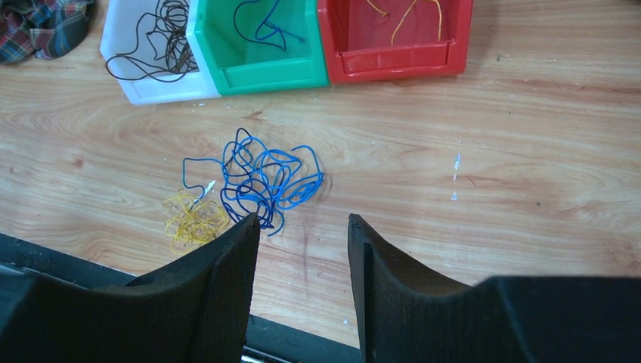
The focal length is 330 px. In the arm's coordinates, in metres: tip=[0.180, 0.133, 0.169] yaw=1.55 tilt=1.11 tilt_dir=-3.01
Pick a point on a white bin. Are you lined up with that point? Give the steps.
White bin: at (147, 91)
Going straight down, the gripper lands at: (363, 237)
Error right in the image ≈ -0.231 m
Error up in the image ≈ 0.163 m
Image right, in the arm's axes = (cos(yaw), sin(yaw)) = (cos(1.55), sin(1.55)) = (0.021, 1.000)
Image up, in the arm's axes = (-sin(yaw), cos(yaw)) = (-1.000, 0.021)
Move = error right · image right + error up · image up = -0.231 · (0.021, 1.000) + 0.163 · (-1.000, 0.021) = (-0.168, -0.228) m
Goal = tip + move = (0.180, 0.133) + (-0.168, -0.228) = (0.012, -0.095) m
Length of the move = √((-0.168)² + (-0.228)²) = 0.283 m
Lined up (within 0.02 m)? 0.283 ≥ 0.02, so no
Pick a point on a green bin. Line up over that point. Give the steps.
Green bin: at (252, 67)
Going straight down, the gripper lands at: (363, 237)
Error right in the image ≈ -0.095 m
Error up in the image ≈ 0.163 m
Image right, in the arm's axes = (cos(yaw), sin(yaw)) = (cos(1.55), sin(1.55)) = (0.021, 1.000)
Image up, in the arm's axes = (-sin(yaw), cos(yaw)) = (-1.000, 0.021)
Move = error right · image right + error up · image up = -0.095 · (0.021, 1.000) + 0.163 · (-1.000, 0.021) = (-0.165, -0.092) m
Goal = tip + move = (0.180, 0.133) + (-0.165, -0.092) = (0.015, 0.041) m
Length of the move = √((-0.165)² + (-0.092)²) = 0.189 m
Lined up already (within 0.02 m)? 0.189 ≥ 0.02, so no
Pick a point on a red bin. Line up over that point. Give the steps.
Red bin: at (363, 58)
Going straight down, the gripper lands at: (363, 237)
Error right in the image ≈ 0.013 m
Error up in the image ≈ 0.154 m
Image right, in the arm's axes = (cos(yaw), sin(yaw)) = (cos(1.55), sin(1.55)) = (0.021, 1.000)
Image up, in the arm's axes = (-sin(yaw), cos(yaw)) = (-1.000, 0.021)
Move = error right · image right + error up · image up = 0.013 · (0.021, 1.000) + 0.154 · (-1.000, 0.021) = (-0.154, 0.016) m
Goal = tip + move = (0.180, 0.133) + (-0.154, 0.016) = (0.026, 0.149) m
Length of the move = √((-0.154)² + 0.016²) = 0.155 m
Lined up already (within 0.02 m)? 0.155 ≥ 0.02, so no
